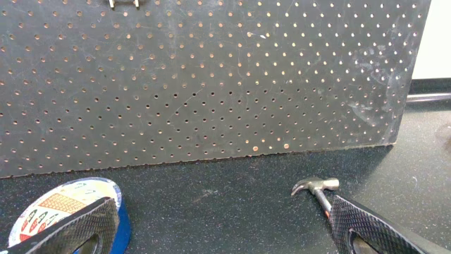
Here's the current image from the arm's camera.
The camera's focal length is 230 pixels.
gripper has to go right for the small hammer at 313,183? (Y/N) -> Y.
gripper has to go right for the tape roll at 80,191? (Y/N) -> N.
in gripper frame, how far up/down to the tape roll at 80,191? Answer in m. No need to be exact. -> Down 0.10 m.
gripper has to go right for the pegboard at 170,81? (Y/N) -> N.
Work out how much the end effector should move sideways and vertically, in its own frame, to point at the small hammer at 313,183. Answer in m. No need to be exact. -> Right 0.11 m, down 0.13 m.
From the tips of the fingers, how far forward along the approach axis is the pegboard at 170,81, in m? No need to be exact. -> 0.23 m.
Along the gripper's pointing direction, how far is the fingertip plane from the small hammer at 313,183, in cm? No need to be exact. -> 16 cm.
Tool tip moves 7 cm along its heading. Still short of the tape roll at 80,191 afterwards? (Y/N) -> Y.
